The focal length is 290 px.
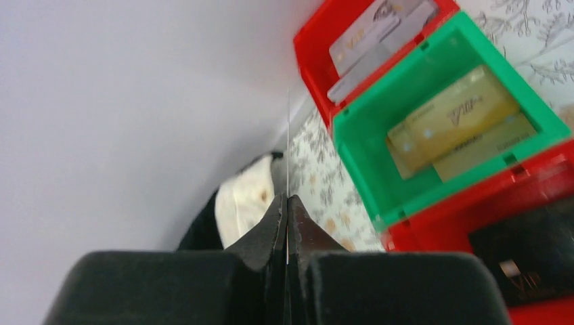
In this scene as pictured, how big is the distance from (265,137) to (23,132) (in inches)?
11.55

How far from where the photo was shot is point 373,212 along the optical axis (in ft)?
0.997

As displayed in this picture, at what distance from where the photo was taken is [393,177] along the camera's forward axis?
1.090 feet

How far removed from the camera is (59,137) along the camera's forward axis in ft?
0.991

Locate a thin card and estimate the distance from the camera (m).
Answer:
(288, 135), 0.460 m

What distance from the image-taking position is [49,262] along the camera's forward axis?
435 millimetres

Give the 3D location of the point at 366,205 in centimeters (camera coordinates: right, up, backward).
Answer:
(8.3, -4.3, -31.5)

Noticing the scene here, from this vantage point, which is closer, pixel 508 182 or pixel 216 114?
pixel 508 182

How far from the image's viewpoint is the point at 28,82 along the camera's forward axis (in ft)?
0.825

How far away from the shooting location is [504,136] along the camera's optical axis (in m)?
0.256

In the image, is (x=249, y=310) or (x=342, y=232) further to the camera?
(x=342, y=232)

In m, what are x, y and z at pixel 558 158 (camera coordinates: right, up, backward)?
(0.168, 0.004, -0.181)

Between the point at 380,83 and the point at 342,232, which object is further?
the point at 342,232

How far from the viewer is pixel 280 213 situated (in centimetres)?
11.4

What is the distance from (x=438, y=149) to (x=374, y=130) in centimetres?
7.2

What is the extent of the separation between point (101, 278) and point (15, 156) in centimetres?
36.6

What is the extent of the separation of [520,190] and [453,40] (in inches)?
5.25

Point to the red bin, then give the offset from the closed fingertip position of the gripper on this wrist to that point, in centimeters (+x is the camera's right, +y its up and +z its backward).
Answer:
(318, 50), offset (3.7, 16.4, -21.9)

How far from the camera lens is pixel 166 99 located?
0.335 m
